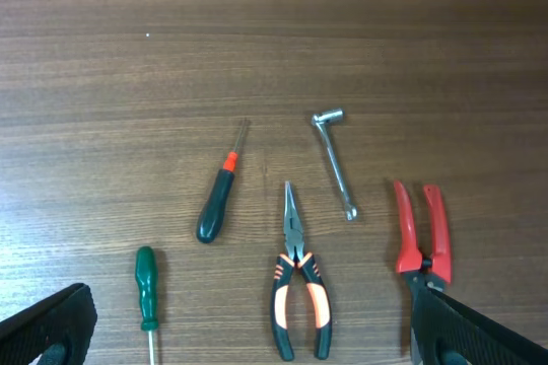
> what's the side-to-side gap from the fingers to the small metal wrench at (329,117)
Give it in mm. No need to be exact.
85 mm to the right.
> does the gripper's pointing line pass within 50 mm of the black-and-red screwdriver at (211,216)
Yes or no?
No.
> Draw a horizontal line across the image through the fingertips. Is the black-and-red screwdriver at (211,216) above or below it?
Above.
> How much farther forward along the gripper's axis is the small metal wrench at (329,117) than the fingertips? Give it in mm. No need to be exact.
298 mm.
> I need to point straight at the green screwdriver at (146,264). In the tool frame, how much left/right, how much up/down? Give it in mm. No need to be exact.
97 mm to the left, 120 mm down.
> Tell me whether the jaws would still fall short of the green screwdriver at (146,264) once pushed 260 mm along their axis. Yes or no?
No.
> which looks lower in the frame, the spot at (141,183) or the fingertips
The fingertips.
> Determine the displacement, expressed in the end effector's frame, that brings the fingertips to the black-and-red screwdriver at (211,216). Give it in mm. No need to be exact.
40 mm to the left, 90 mm down, 200 mm forward.
